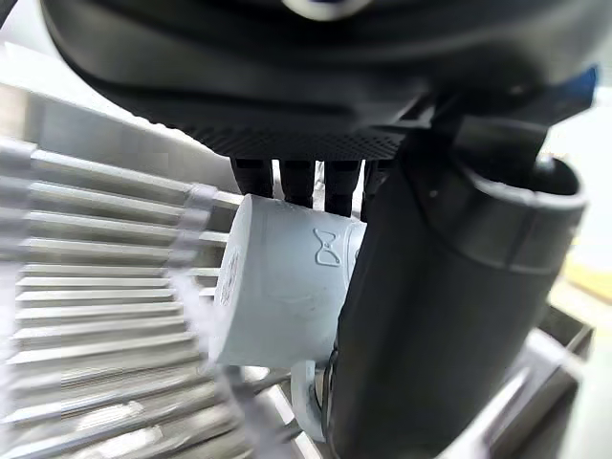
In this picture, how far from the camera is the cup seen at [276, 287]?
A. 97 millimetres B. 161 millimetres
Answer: A
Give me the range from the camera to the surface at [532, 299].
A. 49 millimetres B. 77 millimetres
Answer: A
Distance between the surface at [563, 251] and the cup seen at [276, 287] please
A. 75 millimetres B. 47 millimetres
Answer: A
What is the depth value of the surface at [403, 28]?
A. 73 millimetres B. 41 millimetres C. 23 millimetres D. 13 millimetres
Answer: B
